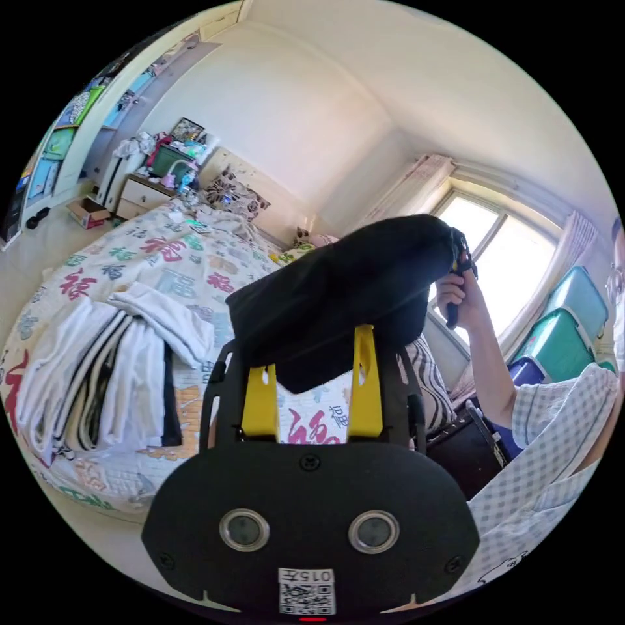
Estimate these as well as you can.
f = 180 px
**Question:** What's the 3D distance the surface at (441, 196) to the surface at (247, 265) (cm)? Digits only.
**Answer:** 325.2

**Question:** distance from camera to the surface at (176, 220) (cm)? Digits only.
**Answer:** 106.5

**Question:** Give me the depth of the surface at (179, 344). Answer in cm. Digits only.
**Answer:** 47.3

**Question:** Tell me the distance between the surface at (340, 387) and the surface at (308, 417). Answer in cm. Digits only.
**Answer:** 33.7

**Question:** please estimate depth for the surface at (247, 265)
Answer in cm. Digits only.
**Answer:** 136.7

